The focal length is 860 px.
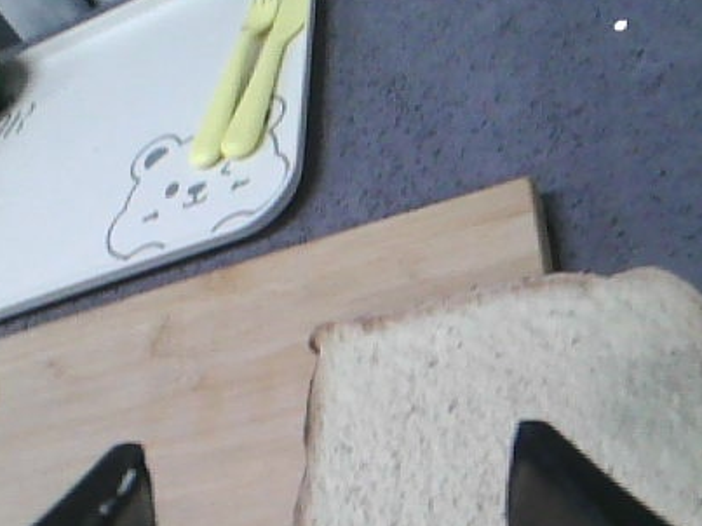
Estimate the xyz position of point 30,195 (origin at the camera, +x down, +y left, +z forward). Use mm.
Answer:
(-43, 204, 542)

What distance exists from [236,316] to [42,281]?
164mm

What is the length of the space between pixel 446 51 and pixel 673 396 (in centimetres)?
25.3

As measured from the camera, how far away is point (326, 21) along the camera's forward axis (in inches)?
20.33

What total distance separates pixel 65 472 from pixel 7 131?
33.6cm

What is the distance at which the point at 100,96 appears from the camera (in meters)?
0.58

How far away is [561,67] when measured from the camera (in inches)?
15.82

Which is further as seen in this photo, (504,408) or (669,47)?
(669,47)

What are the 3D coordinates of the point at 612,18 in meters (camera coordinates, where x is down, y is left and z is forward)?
(-0.114, -0.122, 0.407)

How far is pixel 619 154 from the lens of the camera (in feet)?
1.16

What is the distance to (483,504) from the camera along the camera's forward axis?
0.25 m

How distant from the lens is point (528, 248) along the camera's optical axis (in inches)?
12.66

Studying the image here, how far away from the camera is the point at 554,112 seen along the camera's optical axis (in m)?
0.39

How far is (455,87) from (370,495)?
0.754ft

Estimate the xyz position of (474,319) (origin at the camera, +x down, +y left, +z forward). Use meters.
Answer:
(0.019, -0.041, 0.289)

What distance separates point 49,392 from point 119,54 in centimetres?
29.7

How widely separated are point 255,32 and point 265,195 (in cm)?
14.6

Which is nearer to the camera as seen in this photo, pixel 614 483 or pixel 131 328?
pixel 614 483

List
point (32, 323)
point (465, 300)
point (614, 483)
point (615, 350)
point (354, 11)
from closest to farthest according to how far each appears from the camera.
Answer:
point (614, 483)
point (615, 350)
point (465, 300)
point (32, 323)
point (354, 11)

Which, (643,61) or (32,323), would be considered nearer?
(643,61)

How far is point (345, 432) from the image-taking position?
0.935ft

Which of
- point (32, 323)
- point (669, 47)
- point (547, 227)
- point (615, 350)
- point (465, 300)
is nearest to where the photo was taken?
point (615, 350)

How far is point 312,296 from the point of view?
35.5 cm
